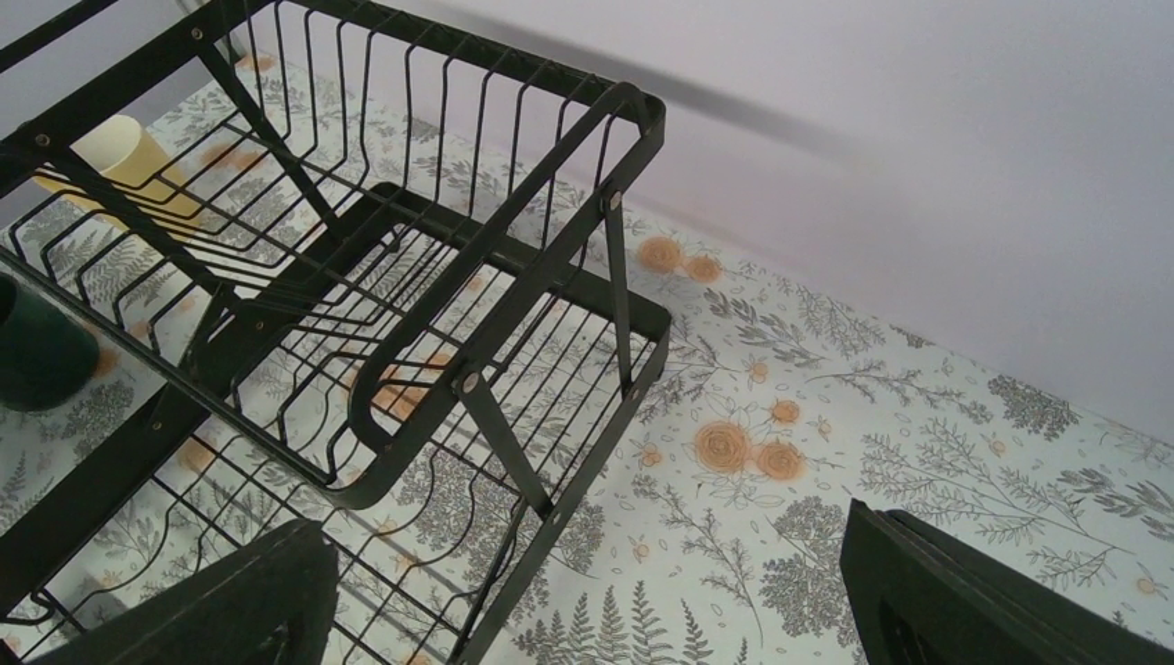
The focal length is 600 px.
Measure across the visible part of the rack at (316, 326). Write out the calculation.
Real size ≈ 30.5 cm
Edge pixels: (101, 331), (667, 331)
Apparent size = 667 − 101 = 566 px
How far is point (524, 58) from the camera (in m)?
0.272
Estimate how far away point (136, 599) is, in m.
0.409
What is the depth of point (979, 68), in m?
0.290
